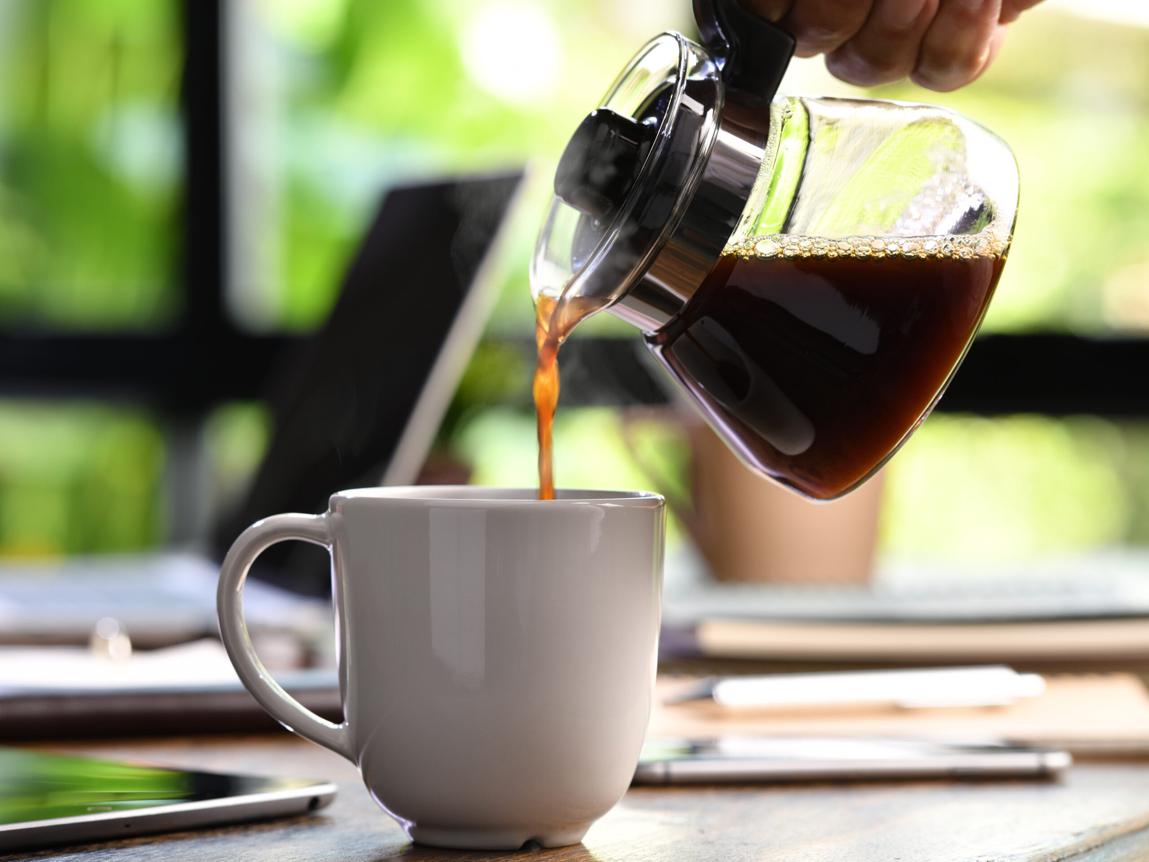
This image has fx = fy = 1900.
From the laptop screen at (379, 360), how far is the white ceramic mug at (477, 652)?
A) 165 millimeters B) 76 millimeters C) 358 millimeters D) 35 millimeters
C
Is the white ceramic mug small enough across to fit a 220 millimeters opening?
A) No B) Yes
B
Looking at this photo, is the white stylus pen or the mug rim farther from where the picture was taken?
A) the mug rim B) the white stylus pen
B
Estimate the white stylus pen's real width, not how big it looks in the image. In millimeters, please.
9 millimeters
Who is nearer to the camera, the white ceramic mug or the laptop screen?
A) the laptop screen B) the white ceramic mug
B
wondering how long the white stylus pen is
A) 122 millimeters B) 189 millimeters C) 79 millimeters D) 51 millimeters
A
